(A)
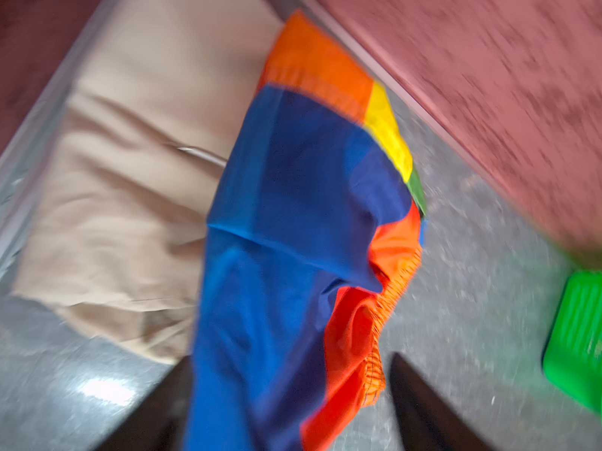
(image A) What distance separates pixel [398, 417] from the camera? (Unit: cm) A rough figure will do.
9

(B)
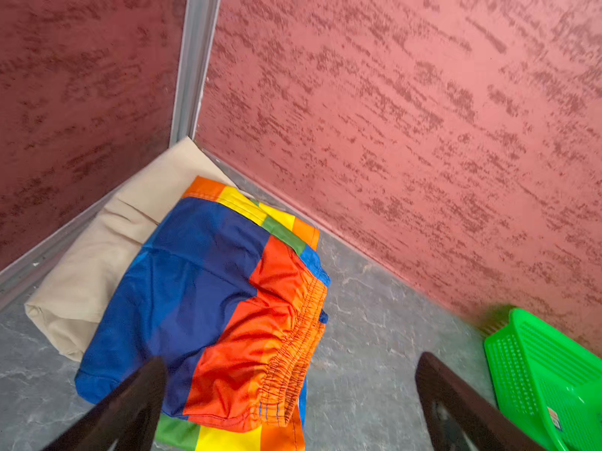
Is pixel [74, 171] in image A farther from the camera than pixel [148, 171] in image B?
No.

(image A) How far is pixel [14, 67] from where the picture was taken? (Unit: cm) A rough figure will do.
20

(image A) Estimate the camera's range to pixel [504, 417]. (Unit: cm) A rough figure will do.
46

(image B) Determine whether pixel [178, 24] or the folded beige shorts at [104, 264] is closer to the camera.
folded beige shorts at [104, 264]

